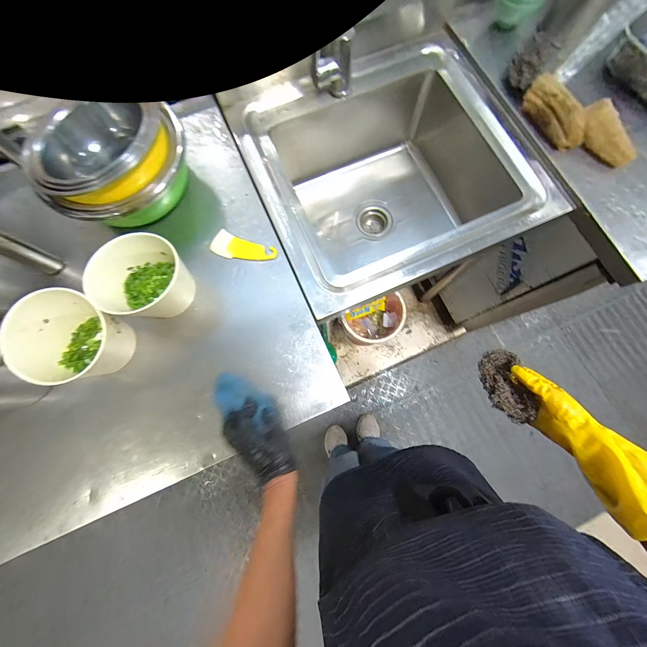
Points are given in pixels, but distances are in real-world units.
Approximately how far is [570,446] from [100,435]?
2.528 feet

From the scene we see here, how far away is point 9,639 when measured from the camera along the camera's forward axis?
1097 millimetres

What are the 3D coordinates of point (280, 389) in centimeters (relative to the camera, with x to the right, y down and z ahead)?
(-7.7, 12.0, 49.5)

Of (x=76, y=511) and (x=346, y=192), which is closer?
(x=76, y=511)

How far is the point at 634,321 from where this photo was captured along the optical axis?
4.742 ft

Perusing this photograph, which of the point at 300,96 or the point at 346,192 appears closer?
the point at 300,96

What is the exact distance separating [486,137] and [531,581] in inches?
30.36

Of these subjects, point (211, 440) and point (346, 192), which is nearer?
point (211, 440)

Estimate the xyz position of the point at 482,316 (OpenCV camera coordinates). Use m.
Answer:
(0.619, -0.028, 1.059)

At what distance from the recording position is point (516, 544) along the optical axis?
0.741 ft

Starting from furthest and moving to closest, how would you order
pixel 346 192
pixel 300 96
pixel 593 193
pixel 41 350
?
1. pixel 346 192
2. pixel 300 96
3. pixel 593 193
4. pixel 41 350

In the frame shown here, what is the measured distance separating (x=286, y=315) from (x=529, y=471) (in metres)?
1.37

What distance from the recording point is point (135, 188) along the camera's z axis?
19.23 inches

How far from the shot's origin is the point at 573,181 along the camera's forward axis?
579 millimetres

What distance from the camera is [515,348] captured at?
54.06 inches

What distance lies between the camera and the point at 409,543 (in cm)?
26.1

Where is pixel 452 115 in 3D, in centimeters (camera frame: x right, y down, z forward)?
(32.2, -51.8, 67.9)

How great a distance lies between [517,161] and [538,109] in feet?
0.32

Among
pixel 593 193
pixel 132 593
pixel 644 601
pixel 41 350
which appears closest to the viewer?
pixel 644 601

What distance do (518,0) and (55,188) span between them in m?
1.01

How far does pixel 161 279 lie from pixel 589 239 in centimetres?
87.3

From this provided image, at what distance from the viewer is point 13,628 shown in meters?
1.11

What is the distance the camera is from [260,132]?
62.9 centimetres
